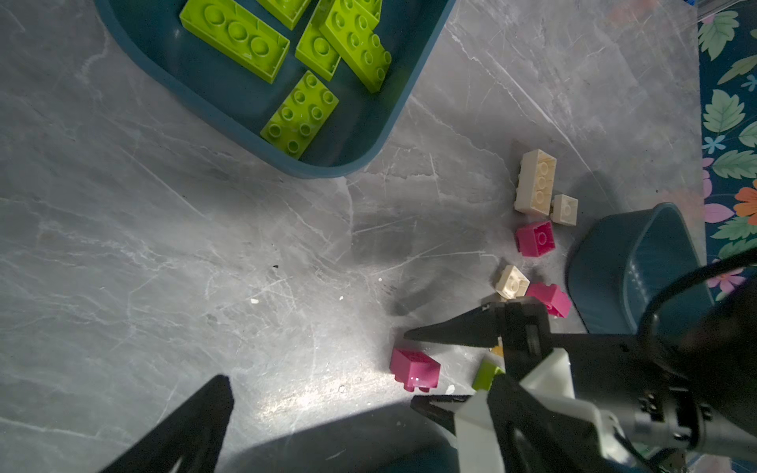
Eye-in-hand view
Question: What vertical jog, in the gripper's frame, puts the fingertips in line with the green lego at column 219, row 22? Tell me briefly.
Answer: Jog 0.132 m up.

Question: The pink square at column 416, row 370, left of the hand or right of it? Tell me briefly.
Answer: It's right for the pink square at column 416, row 370.

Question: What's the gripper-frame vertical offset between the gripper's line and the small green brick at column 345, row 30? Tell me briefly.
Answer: 0.130 m up relative to the gripper axis.

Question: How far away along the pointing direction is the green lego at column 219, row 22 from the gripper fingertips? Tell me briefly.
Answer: 0.168 m forward.

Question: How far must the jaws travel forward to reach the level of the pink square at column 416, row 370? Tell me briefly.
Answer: Still 0.092 m.

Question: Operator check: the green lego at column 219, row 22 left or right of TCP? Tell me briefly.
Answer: Should be left.

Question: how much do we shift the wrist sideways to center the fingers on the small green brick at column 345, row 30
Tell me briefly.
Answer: Around 0.012 m to the left.

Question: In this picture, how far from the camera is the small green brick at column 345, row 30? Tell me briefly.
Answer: 0.200 m.

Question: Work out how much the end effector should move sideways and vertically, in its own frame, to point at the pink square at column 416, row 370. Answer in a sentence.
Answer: It's 0.046 m to the right and 0.107 m down in the gripper's frame.

